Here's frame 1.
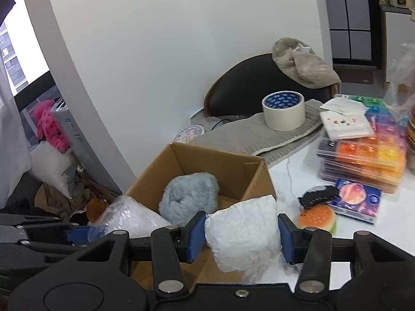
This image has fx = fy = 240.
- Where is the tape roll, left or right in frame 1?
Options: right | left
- right
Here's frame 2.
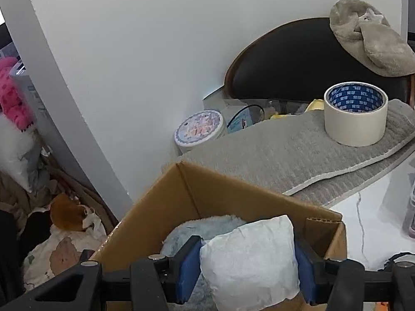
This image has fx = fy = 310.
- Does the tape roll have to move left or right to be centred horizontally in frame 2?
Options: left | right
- left
